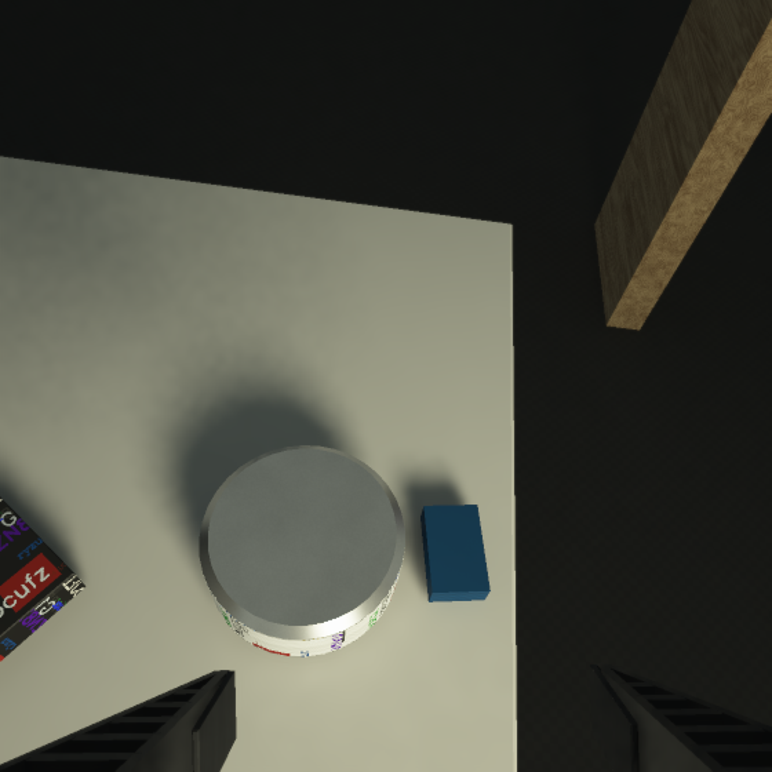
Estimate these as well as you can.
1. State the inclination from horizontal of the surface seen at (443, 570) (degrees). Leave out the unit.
0
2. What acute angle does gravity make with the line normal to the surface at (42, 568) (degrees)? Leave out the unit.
0
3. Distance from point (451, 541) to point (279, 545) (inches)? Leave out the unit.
3.1
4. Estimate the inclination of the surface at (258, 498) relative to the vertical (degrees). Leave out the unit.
90
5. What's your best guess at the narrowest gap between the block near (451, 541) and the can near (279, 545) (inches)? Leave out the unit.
0.5
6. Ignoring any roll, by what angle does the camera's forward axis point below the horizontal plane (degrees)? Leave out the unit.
55
